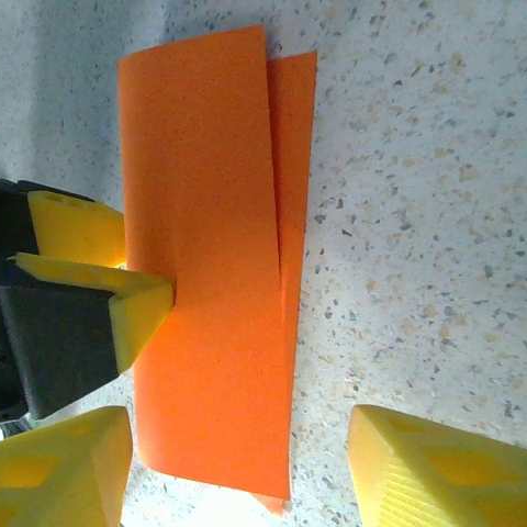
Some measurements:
max dimension of the orange paper sheet located at (214, 372) (centimetres) = 19.6
